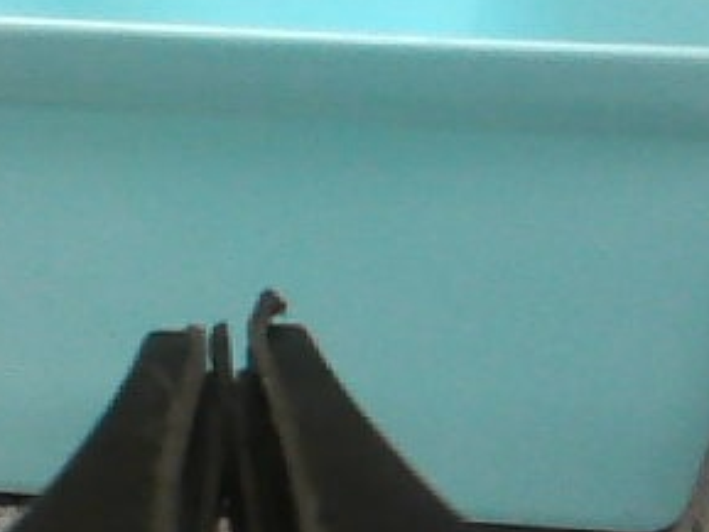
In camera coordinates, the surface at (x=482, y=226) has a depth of 204 mm.
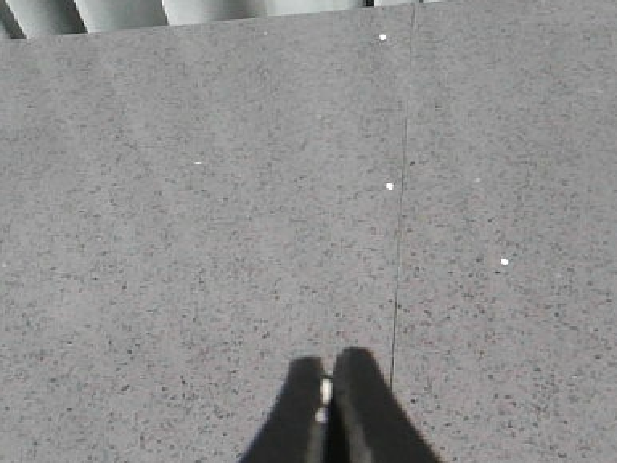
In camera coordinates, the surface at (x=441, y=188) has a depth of 522 mm.
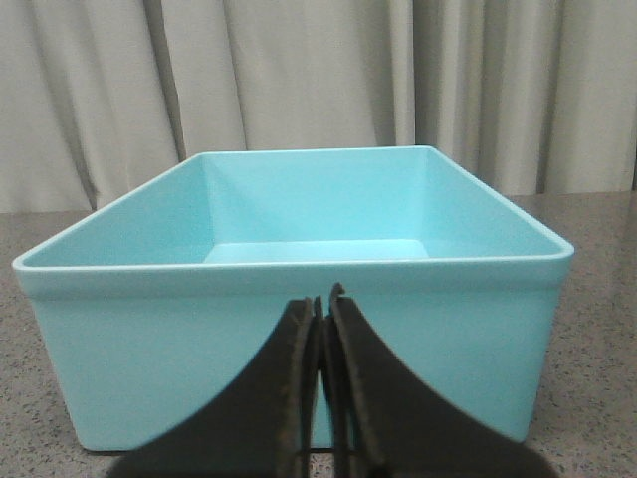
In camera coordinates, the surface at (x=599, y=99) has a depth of 672 mm.
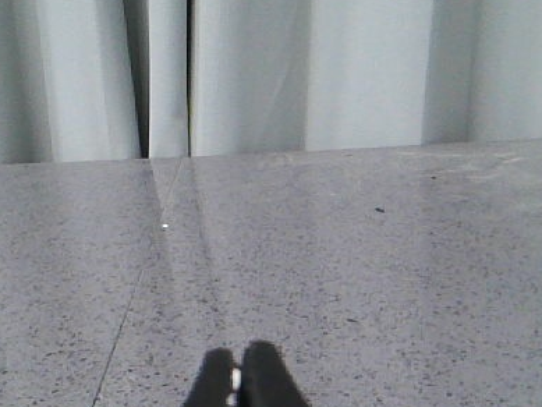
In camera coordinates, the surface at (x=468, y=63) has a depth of 705 mm.
